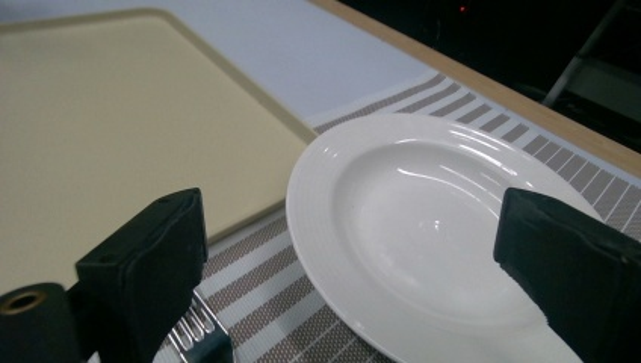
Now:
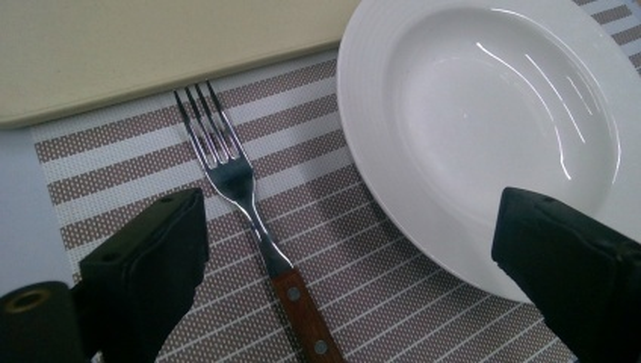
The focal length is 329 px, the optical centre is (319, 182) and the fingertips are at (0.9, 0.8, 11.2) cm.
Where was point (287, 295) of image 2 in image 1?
out of view
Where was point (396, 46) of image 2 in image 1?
[334, 188]
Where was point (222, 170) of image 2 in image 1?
[199, 347]
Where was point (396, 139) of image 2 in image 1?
[359, 267]
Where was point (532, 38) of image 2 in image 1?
[441, 153]
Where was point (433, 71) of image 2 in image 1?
[374, 200]
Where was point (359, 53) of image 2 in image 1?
[304, 202]
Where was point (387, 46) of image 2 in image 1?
[326, 190]
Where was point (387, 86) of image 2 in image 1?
[337, 223]
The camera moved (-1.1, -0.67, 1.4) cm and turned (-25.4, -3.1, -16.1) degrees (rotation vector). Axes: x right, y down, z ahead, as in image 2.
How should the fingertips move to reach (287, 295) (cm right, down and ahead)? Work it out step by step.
Same point in image 1: out of view, so can't triangulate
Depth by eye ≈ 15.9 cm
Right of the camera = (x − centre x) × depth ÷ focal length = (287 − 319) × 15.9 ÷ 329 = -1.5 cm
Down from the camera = (y − centre y) × depth ÷ focal length = (295 − 182) × 15.9 ÷ 329 = 5.5 cm
From the fingertips = (right, down, depth) − fingertips = (-1.5, 5.5, 15.9) − (0.9, 0.8, 11.2) = (-2.4, 4.7, 4.7) cm
Would the fingertips close on that exact spot? no
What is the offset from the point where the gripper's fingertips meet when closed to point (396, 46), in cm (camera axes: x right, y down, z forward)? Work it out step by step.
Same point in image 1: (334, 188)
Lens distortion: small
With the camera's turn undone = (334, 188) rotated by (25.4, 3.1, 16.1) degrees = (374, 42)
Disparity in x = 374 − 396 = -22 px
Pixels from centre = 374 − 319 = 55 px
Depth = (focal length × move right − pixels from centre × move ahead) ÷ disparity = (329 × (-1.1) − 55 × 1.4) ÷ (-22) = (-361.9 − 77) ÷ (-22) = -438.9 ÷ (-22) = 19.9 cm
Right of the camera = (x − centre x) × depth ÷ focal length = (396 − 319) × 19.9 ÷ 329 = 4.7 cm
Down from the camera = (y − centre y) × depth ÷ focal length = (46 − 182) × 19.9 ÷ 329 = -8.2 cm
From the fingertips = (right, down, depth) − fingertips = (4.7, -8.2, 19.9) − (0.9, 0.8, 11.2) = (3.8, -9.0, 8.7) cm
Would the fingertips close on that exact spot? no
